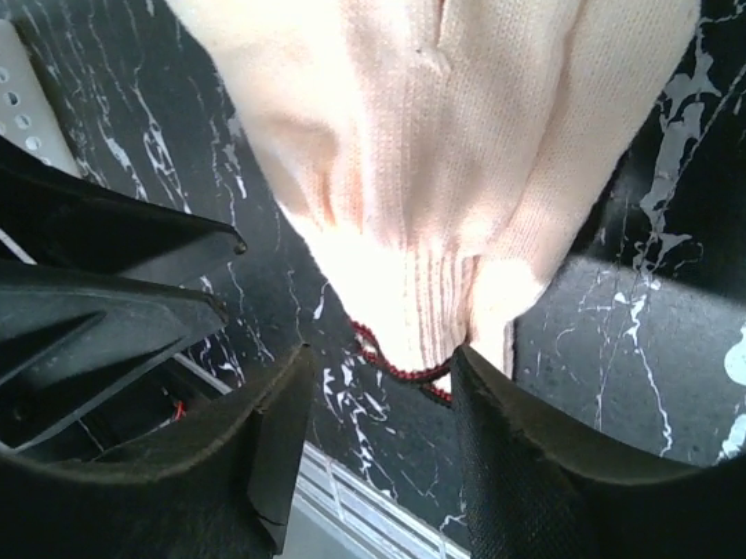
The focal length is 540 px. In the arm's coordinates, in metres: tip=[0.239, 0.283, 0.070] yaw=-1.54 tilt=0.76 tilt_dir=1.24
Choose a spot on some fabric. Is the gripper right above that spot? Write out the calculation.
Fabric: at (440, 102)
Spot straight below the gripper: (452, 303)
Gap right in the picture ≈ -0.007 m
Gap up in the picture ≈ 0.061 m
Picture right, in the arm's axes = (cos(yaw), sin(yaw)) = (cos(-1.54), sin(-1.54)) = (0.031, -1.000)
Picture up, in the arm's axes = (-sin(yaw), cos(yaw)) = (1.000, 0.031)
Move = gap right · picture right + gap up · picture up = -0.007 · (0.031, -1.000) + 0.061 · (1.000, 0.031) = (0.061, 0.009) m
New position = tip + move = (0.239, 0.283) + (0.061, 0.009) = (0.300, 0.292) m
Length of the move = √(0.061² + 0.009²) = 0.062 m
Lined up (within 0.02 m)? 0.062 ≥ 0.02, so no
